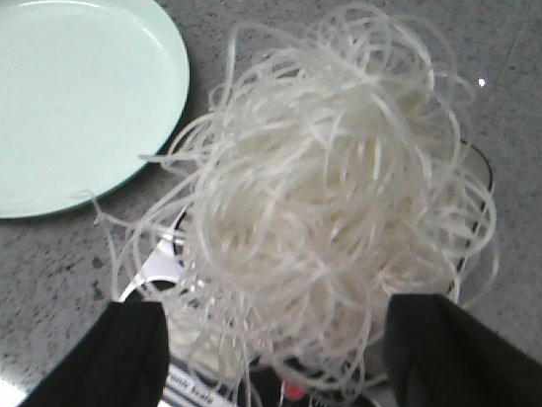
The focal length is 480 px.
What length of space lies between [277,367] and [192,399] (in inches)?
1.69

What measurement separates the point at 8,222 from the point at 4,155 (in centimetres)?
4.2

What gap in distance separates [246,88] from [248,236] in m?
0.06

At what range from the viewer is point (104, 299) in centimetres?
26.4

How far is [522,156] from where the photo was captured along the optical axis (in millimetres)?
329

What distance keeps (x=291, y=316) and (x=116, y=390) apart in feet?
0.39

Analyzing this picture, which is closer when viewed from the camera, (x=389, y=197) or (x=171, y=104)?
(x=389, y=197)

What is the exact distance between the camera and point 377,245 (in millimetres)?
196

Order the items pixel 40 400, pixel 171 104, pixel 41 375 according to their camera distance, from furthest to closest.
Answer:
pixel 171 104 > pixel 41 375 > pixel 40 400

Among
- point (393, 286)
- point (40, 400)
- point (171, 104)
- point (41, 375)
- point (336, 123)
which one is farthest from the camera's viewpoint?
point (171, 104)

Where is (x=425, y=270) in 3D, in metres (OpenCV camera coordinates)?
(0.069, 0.030, 0.220)

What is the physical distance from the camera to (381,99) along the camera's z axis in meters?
0.18

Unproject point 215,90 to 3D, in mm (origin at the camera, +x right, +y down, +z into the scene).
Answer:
(-37, -76, 326)

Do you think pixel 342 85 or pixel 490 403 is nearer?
pixel 490 403

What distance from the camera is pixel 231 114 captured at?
201mm

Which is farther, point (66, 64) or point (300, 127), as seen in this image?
point (66, 64)

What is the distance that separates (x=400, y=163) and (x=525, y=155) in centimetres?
18.3

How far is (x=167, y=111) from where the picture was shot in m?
0.30

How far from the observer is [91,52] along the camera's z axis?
0.33m

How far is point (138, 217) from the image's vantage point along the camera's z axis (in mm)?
285

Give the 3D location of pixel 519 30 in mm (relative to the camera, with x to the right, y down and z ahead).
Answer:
(191, -133, 379)

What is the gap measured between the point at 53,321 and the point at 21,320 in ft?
0.06

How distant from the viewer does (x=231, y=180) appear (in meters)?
0.19
